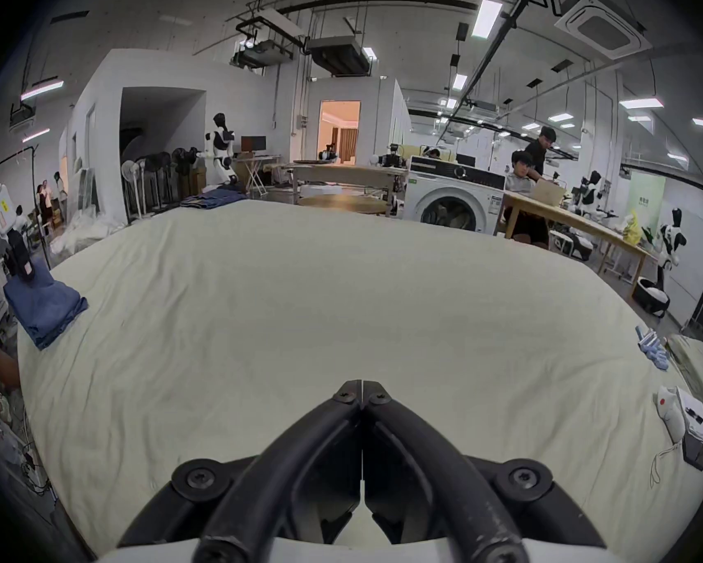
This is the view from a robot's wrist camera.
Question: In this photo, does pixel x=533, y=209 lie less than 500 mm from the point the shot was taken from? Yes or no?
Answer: no

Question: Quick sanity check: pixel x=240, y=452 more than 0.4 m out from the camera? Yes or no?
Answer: no

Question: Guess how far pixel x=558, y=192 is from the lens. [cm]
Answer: about 122.1 cm

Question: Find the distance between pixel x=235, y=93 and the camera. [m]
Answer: about 3.722 m

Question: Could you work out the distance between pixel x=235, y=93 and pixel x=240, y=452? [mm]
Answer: about 6184 mm

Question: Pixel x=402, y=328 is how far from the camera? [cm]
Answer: about 32.6 cm

